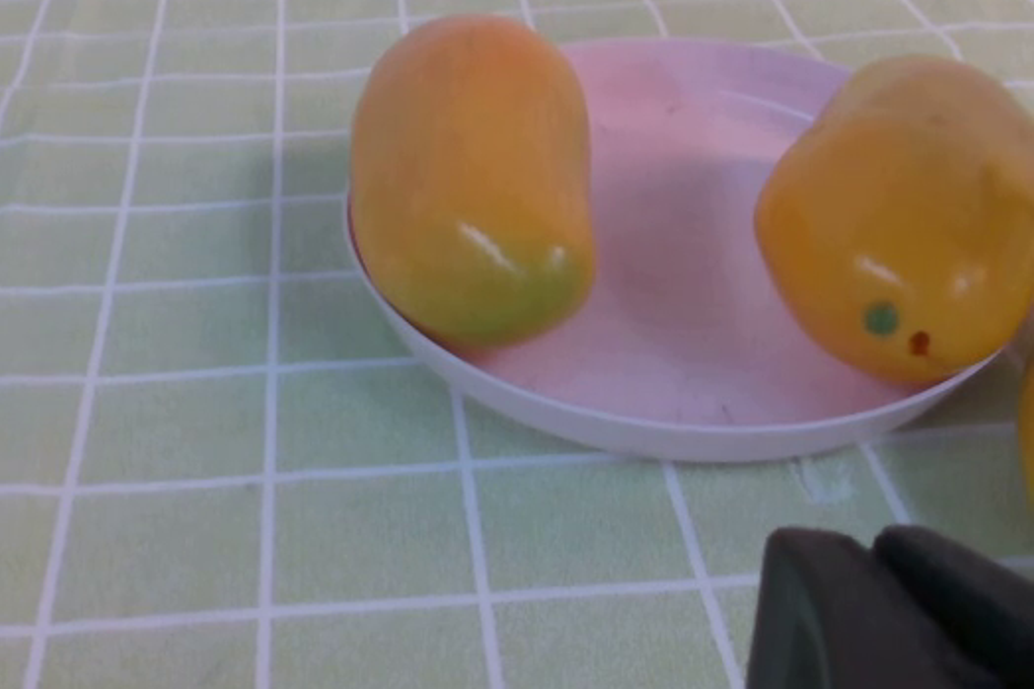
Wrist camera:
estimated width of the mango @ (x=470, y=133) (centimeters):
6.2
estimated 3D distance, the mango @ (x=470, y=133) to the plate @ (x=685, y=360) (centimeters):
8.3
